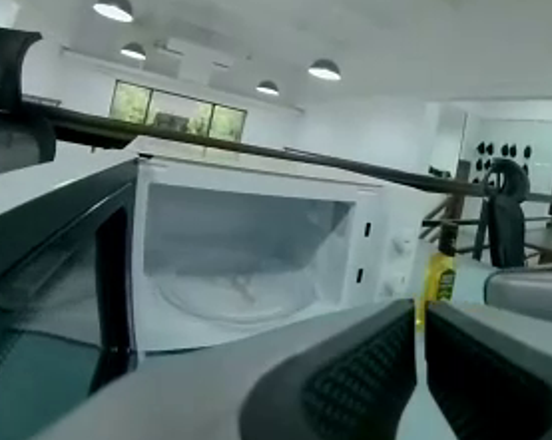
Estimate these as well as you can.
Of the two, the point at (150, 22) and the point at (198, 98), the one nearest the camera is the point at (150, 22).
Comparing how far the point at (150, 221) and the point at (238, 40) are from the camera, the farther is the point at (238, 40).
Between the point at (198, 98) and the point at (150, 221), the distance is 19.5 ft.
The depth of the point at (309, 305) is 1.6 ft.
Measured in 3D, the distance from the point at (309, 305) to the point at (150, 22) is 20.4 ft.
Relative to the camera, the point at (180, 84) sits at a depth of 19.2 ft.
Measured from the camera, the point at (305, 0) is 12.4 ft away.
